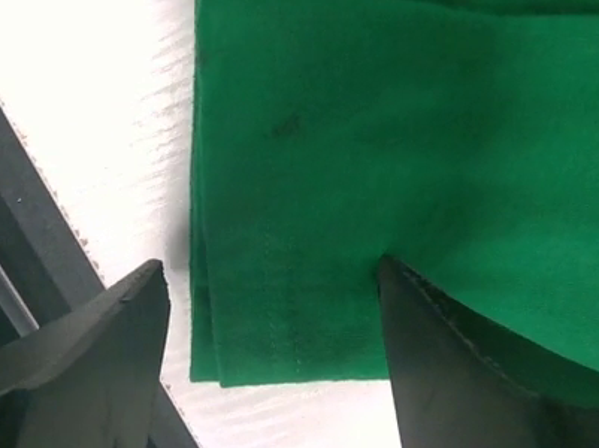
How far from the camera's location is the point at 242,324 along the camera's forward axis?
14.6cm

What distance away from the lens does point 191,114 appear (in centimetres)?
13.6

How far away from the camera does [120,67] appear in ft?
0.433

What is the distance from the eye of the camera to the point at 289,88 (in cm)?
12.2

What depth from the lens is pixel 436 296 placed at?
0.380 ft

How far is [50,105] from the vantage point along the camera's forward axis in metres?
0.135

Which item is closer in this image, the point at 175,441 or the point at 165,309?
the point at 165,309

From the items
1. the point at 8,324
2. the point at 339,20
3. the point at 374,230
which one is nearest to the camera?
the point at 339,20

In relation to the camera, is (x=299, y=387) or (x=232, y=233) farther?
(x=299, y=387)

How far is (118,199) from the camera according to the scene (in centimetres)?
14.5

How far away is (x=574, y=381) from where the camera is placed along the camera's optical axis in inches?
2.94

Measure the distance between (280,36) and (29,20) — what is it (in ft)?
0.195

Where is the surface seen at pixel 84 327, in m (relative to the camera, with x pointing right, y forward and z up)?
(-0.036, 0.096, -0.018)

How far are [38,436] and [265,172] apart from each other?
76 mm

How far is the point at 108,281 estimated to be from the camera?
0.154m

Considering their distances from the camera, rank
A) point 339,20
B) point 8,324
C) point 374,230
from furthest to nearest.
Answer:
1. point 8,324
2. point 374,230
3. point 339,20

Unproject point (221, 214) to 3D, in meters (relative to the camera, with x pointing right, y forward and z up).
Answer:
(-0.018, 0.133, 0.002)

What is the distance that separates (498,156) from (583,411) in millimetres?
89

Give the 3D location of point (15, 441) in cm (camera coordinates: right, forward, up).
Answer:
(-3.1, 6.2, -2.4)

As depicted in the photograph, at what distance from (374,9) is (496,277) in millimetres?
71

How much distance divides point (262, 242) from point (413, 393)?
0.159 feet

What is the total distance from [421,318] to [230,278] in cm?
5.2
